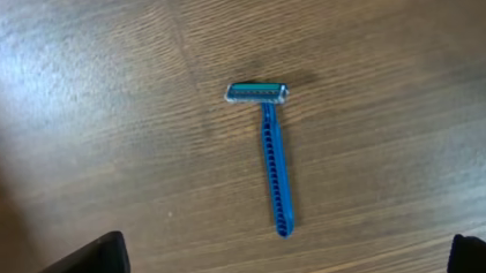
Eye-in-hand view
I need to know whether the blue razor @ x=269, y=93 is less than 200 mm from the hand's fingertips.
Yep
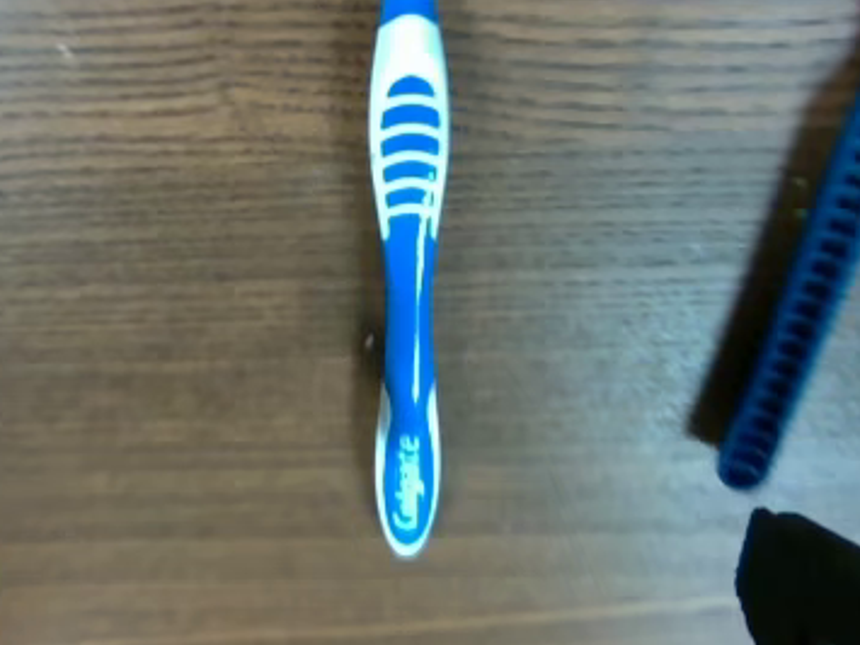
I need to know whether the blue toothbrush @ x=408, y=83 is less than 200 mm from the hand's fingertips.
Yep
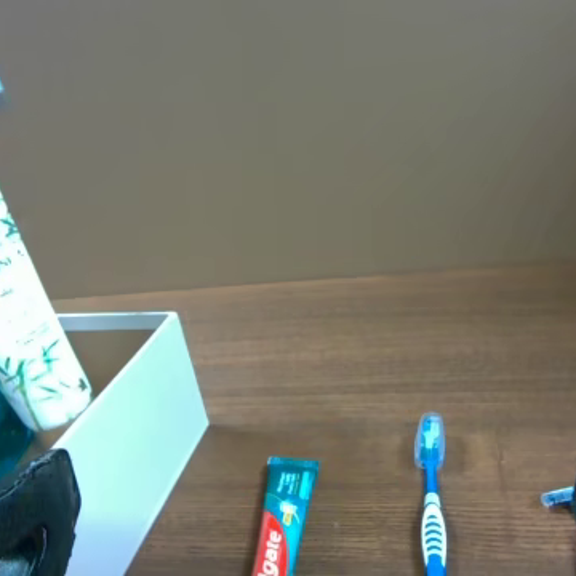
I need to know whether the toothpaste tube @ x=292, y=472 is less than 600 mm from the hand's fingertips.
Yep
